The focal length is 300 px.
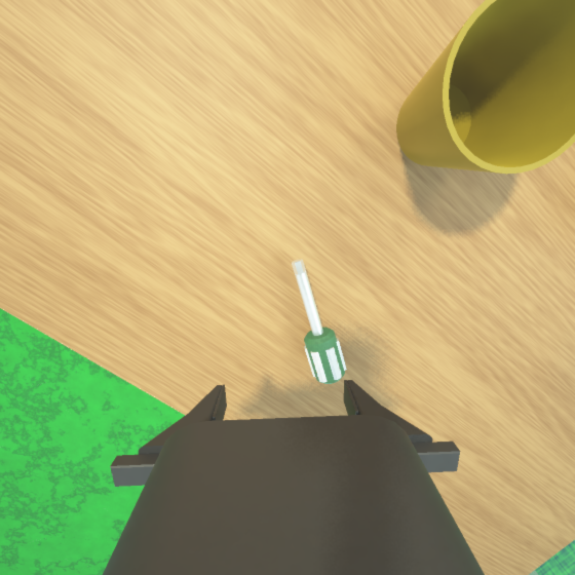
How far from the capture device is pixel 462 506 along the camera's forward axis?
1.082 feet

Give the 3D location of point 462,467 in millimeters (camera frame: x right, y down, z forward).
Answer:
(184, 190, 314)

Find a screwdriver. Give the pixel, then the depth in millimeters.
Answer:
(319, 337), 237 millimeters

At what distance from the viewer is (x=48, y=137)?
20.6cm

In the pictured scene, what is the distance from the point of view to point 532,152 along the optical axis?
162 mm

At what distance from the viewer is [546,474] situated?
0.32m

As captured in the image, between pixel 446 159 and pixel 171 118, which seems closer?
pixel 446 159

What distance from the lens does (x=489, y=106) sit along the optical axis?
20.0 cm

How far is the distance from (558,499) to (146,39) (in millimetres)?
581

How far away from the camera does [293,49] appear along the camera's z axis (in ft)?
0.66

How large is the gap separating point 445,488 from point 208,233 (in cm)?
35.7

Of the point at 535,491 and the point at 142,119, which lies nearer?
the point at 142,119

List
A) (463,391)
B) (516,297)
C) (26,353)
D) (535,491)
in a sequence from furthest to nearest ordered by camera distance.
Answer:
(26,353) → (535,491) → (463,391) → (516,297)

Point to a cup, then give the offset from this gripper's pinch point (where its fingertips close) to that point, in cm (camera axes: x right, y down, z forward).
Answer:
(497, 91), offset (13.6, -18.2, 3.1)

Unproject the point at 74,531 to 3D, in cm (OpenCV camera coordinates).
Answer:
(-87.5, 100.1, 122.4)

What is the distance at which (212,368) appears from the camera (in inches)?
10.36

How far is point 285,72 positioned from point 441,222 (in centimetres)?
16.1

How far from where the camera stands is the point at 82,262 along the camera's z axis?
23.1 cm

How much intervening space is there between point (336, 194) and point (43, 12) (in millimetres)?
220
